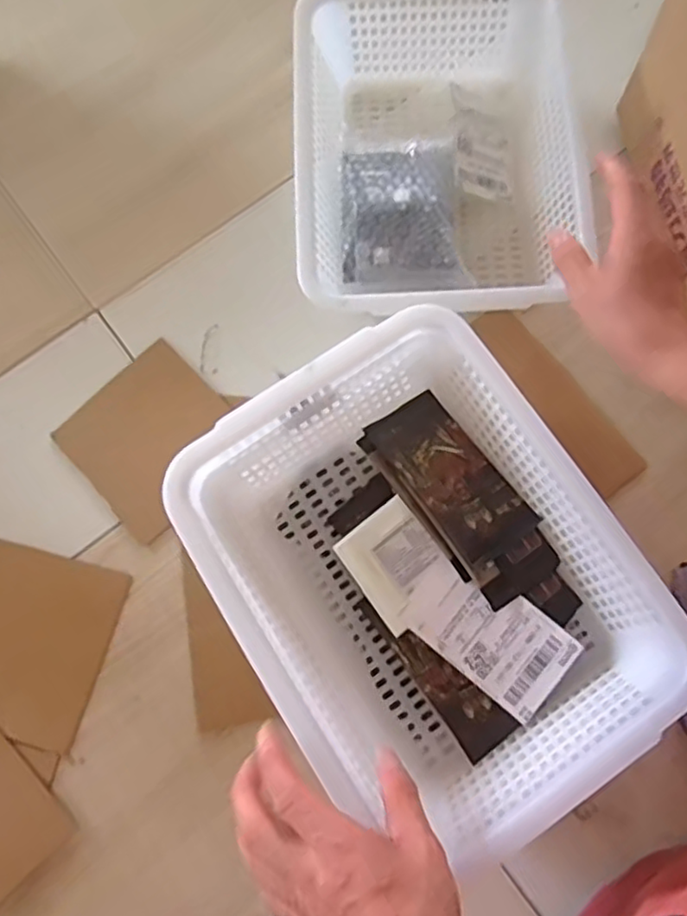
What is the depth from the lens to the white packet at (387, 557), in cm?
55.1
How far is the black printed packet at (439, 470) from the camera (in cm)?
55.7
